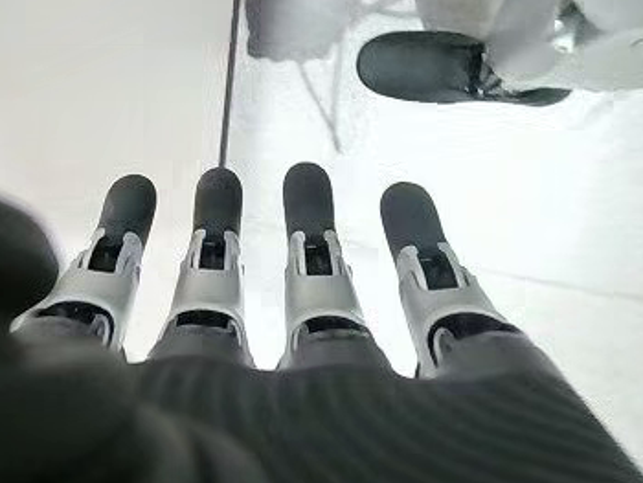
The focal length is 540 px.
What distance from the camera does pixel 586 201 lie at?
1.784ft

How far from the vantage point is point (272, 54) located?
53.0cm

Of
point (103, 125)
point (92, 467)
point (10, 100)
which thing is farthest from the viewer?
point (103, 125)

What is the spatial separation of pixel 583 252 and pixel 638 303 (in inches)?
2.57

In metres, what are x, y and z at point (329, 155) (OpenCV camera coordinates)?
(0.007, -0.088, 0.552)

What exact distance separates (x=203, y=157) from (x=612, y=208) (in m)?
0.367

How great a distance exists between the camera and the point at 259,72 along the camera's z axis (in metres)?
0.535

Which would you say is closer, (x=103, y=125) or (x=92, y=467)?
(x=92, y=467)

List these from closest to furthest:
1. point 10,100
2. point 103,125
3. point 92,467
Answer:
point 92,467 → point 10,100 → point 103,125

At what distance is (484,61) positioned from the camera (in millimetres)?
447

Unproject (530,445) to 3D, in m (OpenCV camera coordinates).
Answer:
(0.021, 0.021, 0.066)

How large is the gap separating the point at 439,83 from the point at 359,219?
155mm

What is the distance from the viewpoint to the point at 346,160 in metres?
0.552

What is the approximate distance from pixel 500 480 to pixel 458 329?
0.034 meters

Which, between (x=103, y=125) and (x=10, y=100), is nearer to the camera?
(x=10, y=100)

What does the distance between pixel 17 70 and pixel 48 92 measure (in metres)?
0.024

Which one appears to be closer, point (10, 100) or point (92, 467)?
point (92, 467)

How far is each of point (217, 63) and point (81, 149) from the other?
21.3 cm

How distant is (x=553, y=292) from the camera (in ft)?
1.849

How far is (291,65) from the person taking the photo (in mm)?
532

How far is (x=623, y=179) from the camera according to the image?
1.761 ft

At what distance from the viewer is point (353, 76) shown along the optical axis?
53.3cm

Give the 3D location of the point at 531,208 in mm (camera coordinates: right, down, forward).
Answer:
(188, -33, 549)
